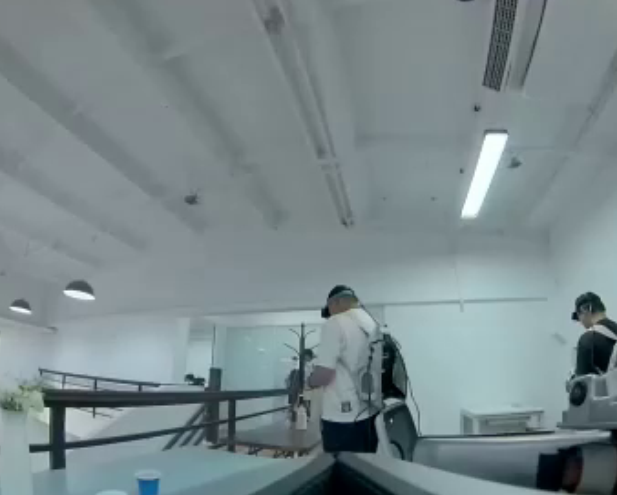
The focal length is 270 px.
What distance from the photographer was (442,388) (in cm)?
289.1

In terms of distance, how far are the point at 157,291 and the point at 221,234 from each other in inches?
62.42

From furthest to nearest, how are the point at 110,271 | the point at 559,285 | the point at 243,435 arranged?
the point at 110,271 → the point at 559,285 → the point at 243,435

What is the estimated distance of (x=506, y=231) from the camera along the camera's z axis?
11.534 feet

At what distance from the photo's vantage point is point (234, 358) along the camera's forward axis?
5.708 m

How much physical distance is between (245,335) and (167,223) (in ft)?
9.557

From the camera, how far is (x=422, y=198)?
357.4 centimetres

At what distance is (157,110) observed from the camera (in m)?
2.768

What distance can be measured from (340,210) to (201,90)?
220.7 cm

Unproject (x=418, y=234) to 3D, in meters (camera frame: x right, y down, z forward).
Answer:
(1.576, -0.227, 3.851)

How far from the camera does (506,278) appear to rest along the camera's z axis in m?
3.222

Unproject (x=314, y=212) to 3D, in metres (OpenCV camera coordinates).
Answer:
(0.096, -0.535, 4.313)

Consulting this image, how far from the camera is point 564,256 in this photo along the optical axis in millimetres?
2825

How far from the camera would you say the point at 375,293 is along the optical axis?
3.651m

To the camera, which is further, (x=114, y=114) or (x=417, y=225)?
(x=417, y=225)

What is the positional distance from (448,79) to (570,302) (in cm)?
296.9

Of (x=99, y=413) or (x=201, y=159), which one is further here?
(x=99, y=413)

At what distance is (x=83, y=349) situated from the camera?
4.611 m

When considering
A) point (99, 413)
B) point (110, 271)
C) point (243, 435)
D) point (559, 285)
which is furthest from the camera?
point (110, 271)

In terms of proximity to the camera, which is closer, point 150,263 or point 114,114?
point 114,114

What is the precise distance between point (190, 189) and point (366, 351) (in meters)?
3.495

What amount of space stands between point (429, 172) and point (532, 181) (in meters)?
1.237

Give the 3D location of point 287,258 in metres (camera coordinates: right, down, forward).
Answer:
(-0.322, 0.161, 4.267)
